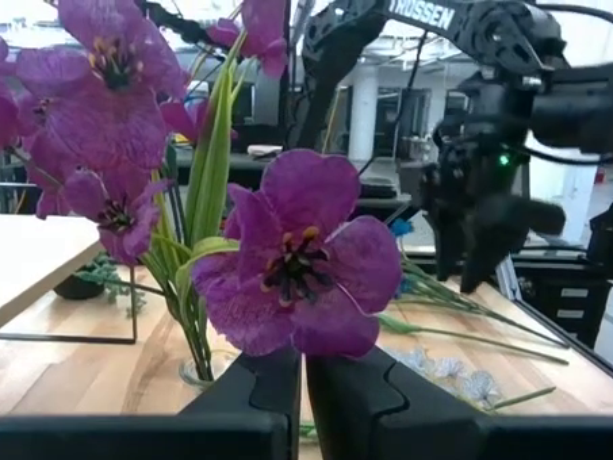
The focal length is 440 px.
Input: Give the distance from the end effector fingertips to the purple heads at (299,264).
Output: Roughly 3 cm.
